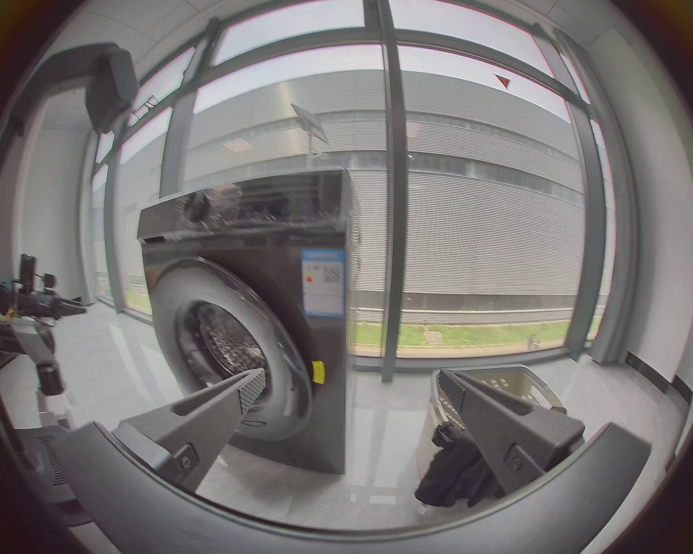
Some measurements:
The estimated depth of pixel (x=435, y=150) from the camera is 30.6 inches.
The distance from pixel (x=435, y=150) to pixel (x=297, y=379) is 42.7 inches.
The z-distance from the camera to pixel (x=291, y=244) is 11.3 inches.
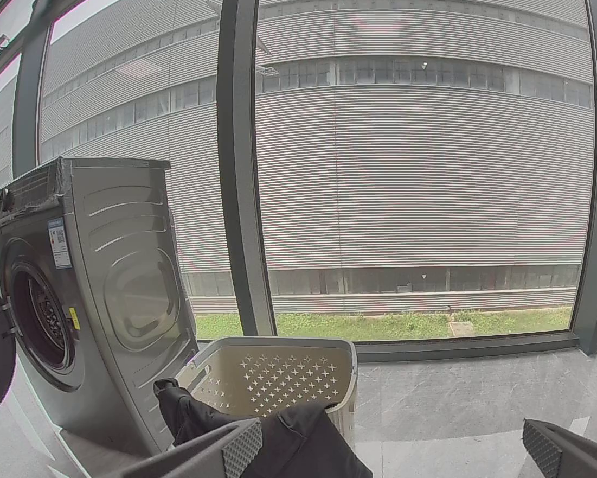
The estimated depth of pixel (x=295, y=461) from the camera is 14.8 inches.
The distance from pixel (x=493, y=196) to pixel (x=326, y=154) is 26.2 inches.
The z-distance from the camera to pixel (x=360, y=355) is 42.5 inches.
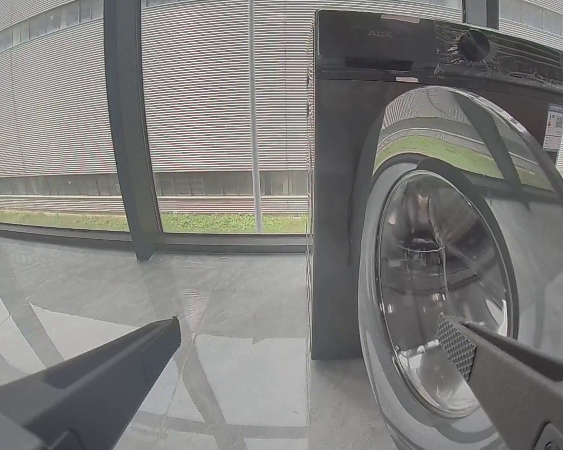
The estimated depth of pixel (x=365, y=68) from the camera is 15.5 inches.
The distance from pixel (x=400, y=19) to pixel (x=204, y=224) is 45.8 inches.
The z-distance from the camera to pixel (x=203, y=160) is 46.0 inches.
